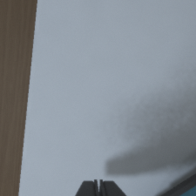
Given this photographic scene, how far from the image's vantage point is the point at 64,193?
0.17 meters

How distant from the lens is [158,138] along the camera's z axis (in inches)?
6.82

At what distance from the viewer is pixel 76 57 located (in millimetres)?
167

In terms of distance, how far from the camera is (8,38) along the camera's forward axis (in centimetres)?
79.0

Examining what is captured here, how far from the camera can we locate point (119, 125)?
171mm

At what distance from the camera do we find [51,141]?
17.0cm
